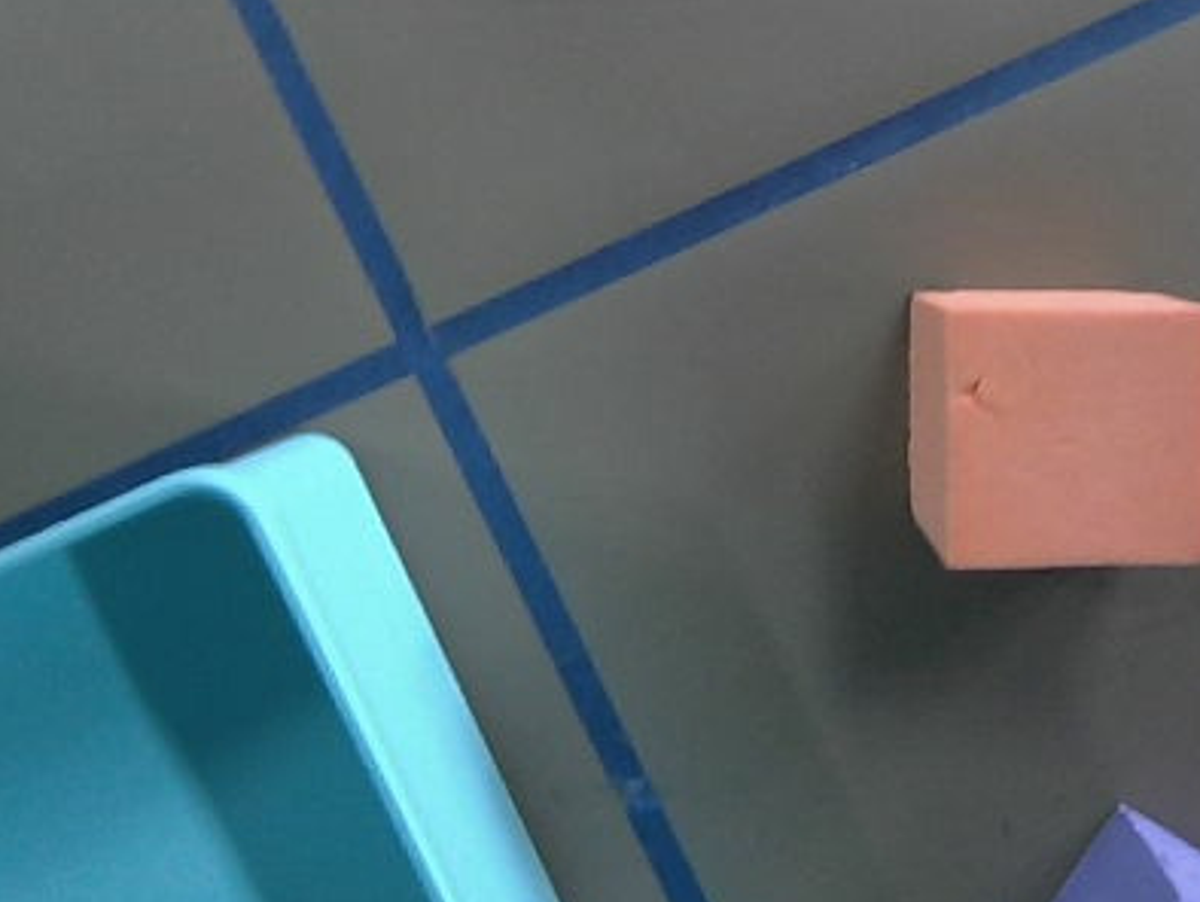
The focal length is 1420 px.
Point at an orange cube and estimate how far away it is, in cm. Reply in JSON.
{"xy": [1061, 403], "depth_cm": 32.7}
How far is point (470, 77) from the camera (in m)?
0.379
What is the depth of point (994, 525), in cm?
32.7
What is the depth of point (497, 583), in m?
0.387
